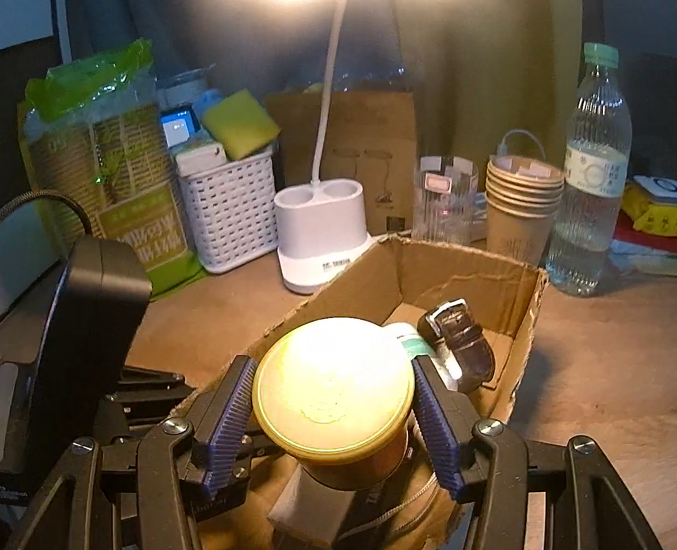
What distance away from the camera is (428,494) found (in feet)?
0.50

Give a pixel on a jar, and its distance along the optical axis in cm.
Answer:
(334, 386), 10.6 cm

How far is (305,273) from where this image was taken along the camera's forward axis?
1.064 feet

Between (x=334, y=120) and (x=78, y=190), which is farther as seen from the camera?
(x=334, y=120)

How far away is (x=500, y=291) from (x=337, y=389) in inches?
6.86

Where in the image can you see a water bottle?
(593,173)

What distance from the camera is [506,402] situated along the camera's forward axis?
0.436 ft

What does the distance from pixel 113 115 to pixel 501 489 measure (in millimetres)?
347

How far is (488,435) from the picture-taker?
74mm

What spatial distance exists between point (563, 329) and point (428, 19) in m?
0.38

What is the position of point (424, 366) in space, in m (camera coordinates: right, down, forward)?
(0.030, 0.032, 0.111)

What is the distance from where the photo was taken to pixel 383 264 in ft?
0.86

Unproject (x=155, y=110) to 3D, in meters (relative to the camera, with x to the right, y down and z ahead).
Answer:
(-0.174, -0.157, 0.259)

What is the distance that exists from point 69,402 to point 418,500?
17.0 cm

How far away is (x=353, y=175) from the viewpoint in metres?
0.36

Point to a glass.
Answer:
[446, 201]

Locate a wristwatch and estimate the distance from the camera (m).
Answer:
(462,342), 0.170 m

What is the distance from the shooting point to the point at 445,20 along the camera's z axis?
31.7 cm

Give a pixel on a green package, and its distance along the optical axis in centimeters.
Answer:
[119,173], 24.9 centimeters

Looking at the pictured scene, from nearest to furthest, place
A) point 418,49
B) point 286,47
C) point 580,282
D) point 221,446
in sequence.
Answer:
point 221,446 → point 580,282 → point 418,49 → point 286,47

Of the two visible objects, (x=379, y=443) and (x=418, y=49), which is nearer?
(x=379, y=443)

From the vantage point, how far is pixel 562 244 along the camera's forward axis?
267 mm
